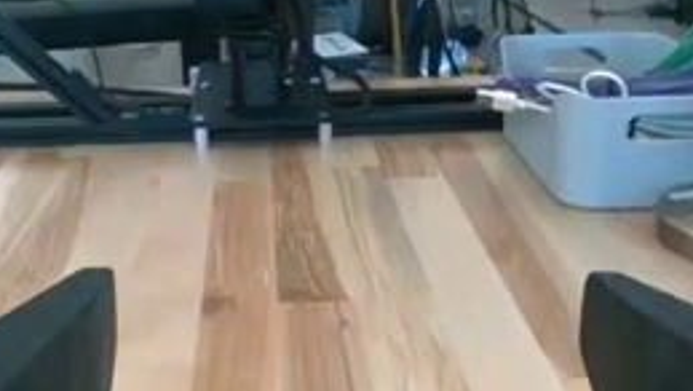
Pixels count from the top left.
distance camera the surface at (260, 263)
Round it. 0.54 meters
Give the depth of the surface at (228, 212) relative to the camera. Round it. 0.61 meters
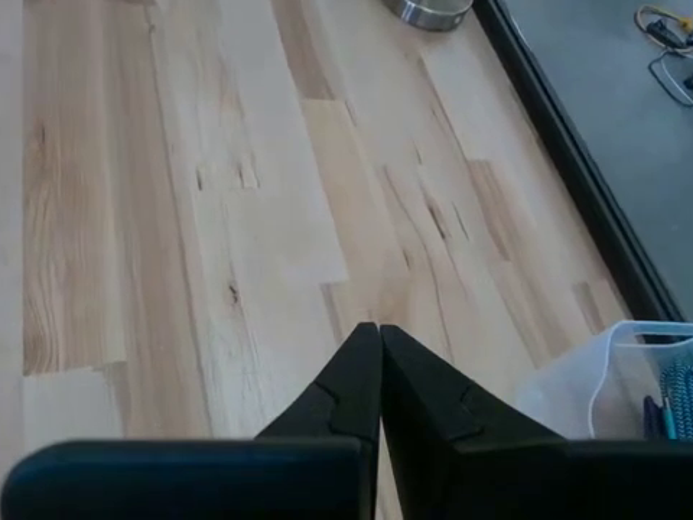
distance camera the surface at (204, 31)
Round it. 0.35 meters
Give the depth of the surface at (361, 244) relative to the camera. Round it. 0.31 meters
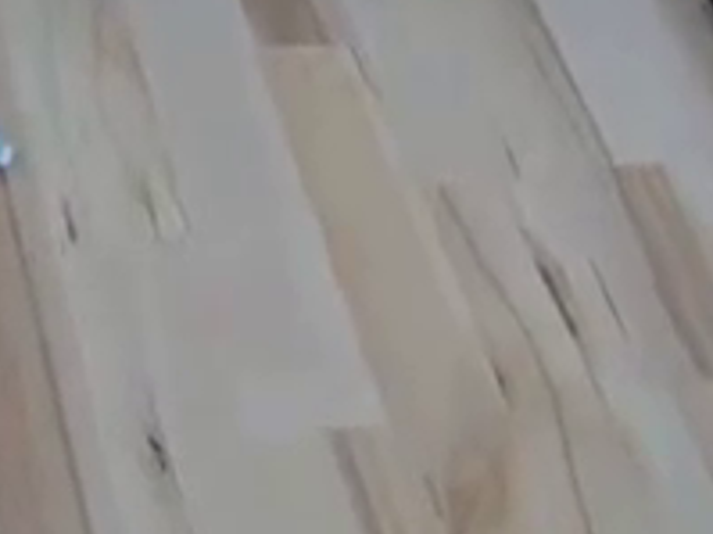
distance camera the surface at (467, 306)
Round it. 0.39 meters
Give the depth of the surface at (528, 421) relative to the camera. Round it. 0.37 meters
